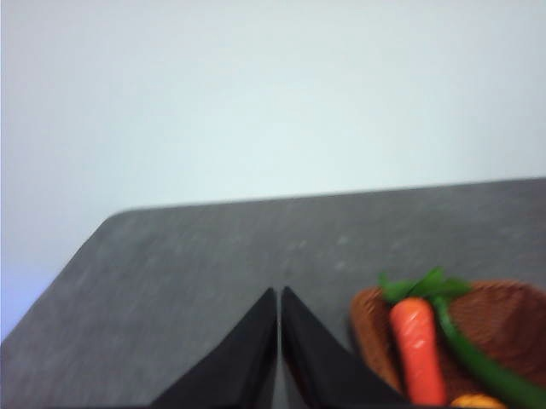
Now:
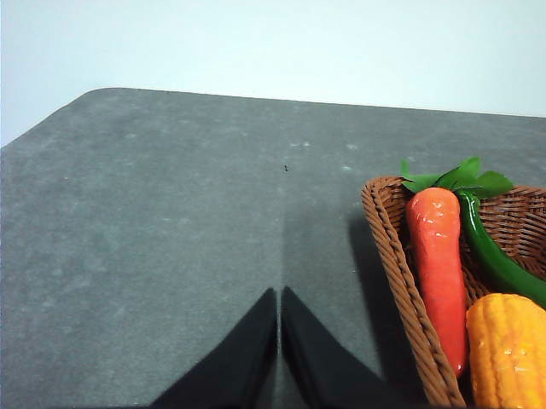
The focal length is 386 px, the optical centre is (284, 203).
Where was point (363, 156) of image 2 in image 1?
[353, 250]
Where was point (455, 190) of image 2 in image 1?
[427, 296]
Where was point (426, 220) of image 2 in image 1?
[404, 332]
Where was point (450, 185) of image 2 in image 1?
[422, 292]
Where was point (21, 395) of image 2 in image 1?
out of view
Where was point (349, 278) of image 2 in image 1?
hidden
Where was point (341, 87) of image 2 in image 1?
[327, 181]
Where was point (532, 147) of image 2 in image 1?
[503, 217]
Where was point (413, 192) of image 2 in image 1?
[392, 303]
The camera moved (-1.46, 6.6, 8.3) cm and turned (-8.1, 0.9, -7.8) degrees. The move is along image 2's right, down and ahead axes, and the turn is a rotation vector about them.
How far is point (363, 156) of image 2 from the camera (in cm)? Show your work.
Match in image 1: (353, 250)
Lens distortion: small
With the camera's turn undone = (353, 250) rotated by (8.1, -0.9, 7.8) degrees = (343, 204)
Disparity in y = 204 − 156 = 48 px
Pixels from centre = 204 − 203 = 1 px
Depth = (focal length × move down − pixels from centre × move ahead) / disparity = (386 × 6.6 − 1 × 8.3) / 48 = (2547.6 − 8.3) / 48 = 2539.3 / 48 = 52.9 cm
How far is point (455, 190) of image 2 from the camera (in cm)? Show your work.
Match in image 1: (427, 296)
Lens distortion: small
With the camera's turn undone = (427, 296) rotated by (8.1, -0.9, 7.8) degrees = (407, 257)
Disparity in y = 257 − 190 = 67 px
Pixels from centre = 257 − 203 = 54 px
Depth = (focal length × move down − pixels from centre × move ahead) / disparity = (386 × 6.6 − 54 × 8.3) / 67 = (2547.6 − 448.2) / 67 = 2099.4 / 67 = 31.3 cm
